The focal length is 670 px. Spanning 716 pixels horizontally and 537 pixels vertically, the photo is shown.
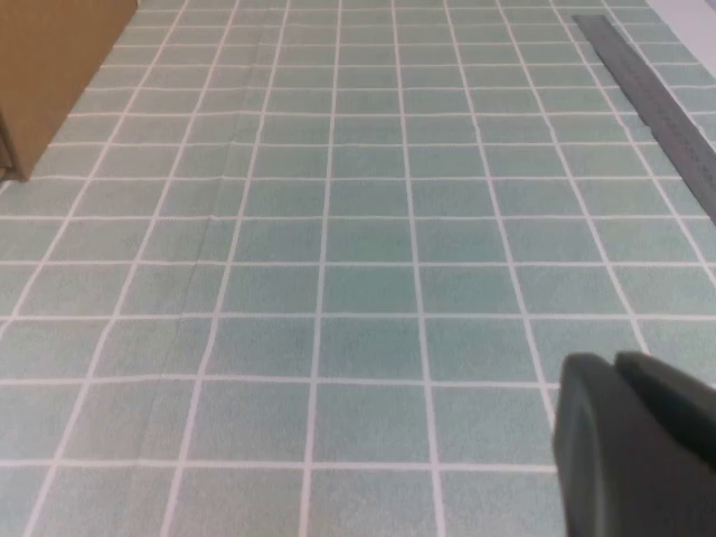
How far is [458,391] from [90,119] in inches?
12.65

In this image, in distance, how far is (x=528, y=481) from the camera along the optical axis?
24.7cm

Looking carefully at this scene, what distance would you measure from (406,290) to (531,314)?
0.193 feet

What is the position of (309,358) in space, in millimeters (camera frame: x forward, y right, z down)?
(290, -17, 36)

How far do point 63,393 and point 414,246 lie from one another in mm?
177

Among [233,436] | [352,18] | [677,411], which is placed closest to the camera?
[677,411]

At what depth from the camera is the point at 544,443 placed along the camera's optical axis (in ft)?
0.851

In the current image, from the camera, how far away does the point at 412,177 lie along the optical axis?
1.308 feet

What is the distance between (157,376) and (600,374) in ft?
0.711

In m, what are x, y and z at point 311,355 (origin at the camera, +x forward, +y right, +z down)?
(0.291, -0.016, 0.034)

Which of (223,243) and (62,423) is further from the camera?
(223,243)

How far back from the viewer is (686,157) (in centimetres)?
41.4

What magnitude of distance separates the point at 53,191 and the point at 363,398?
0.761 ft

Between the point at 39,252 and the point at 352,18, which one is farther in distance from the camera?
the point at 352,18

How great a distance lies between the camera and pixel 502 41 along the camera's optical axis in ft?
1.801

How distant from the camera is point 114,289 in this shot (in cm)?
32.5

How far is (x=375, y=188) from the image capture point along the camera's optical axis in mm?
390

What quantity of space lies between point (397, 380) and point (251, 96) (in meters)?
0.279

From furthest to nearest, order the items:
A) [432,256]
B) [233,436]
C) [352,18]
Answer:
[352,18] → [432,256] → [233,436]

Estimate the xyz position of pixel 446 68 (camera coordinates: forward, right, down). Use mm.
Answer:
(513, 74, -157)

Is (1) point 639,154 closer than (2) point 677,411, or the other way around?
(2) point 677,411

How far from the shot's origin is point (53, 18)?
0.470 meters

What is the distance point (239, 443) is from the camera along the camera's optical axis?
256 millimetres
